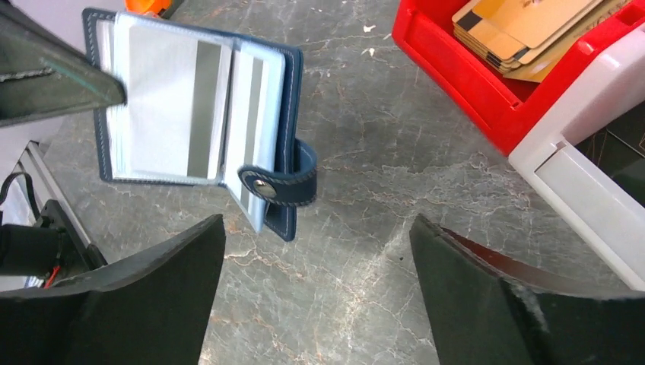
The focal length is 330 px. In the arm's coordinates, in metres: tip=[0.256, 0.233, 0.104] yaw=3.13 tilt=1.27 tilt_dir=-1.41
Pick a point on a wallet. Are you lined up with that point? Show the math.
Wallet: pixel (276, 182)
Going straight down, the gripper lands at: (384, 247)
Gap right in the image: about -0.011 m
Gap up in the image: about 0.016 m
Image right, in the arm's axes = (cos(yaw), sin(yaw)) = (cos(3.13), sin(3.13)) = (-1.000, 0.012)
Image up, in the arm's axes = (-sin(yaw), cos(yaw)) = (-0.012, -1.000)
Move = gap right * image right + gap up * image up = -0.011 * (-1.000, 0.012) + 0.016 * (-0.012, -1.000) = (0.011, -0.016) m
New position = tip + move = (0.256, 0.233) + (0.011, -0.016) = (0.267, 0.217) m
Distance to move = sqrt(0.011^2 + (-0.016)^2) = 0.019 m
Lined up (within 0.02 m)? 0.019 < 0.02, so yes
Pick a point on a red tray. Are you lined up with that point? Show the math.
Red tray: pixel (504, 104)
Going straight down, the gripper lands at: (384, 247)
Gap right in the image: about 0.084 m
Gap up in the image: about 0.063 m
Image right, in the arm's axes = (cos(yaw), sin(yaw)) = (cos(3.13), sin(3.13)) = (-1.000, 0.012)
Image up, in the arm's axes = (-sin(yaw), cos(yaw)) = (-0.012, -1.000)
Move = gap right * image right + gap up * image up = 0.084 * (-1.000, 0.012) + 0.063 * (-0.012, -1.000) = (-0.085, -0.062) m
New position = tip + move = (0.256, 0.233) + (-0.085, -0.062) = (0.171, 0.171) m
Distance to move = sqrt((-0.085)^2 + (-0.062)^2) = 0.105 m
Lined up (within 0.02 m)? 0.105 >= 0.02, so no
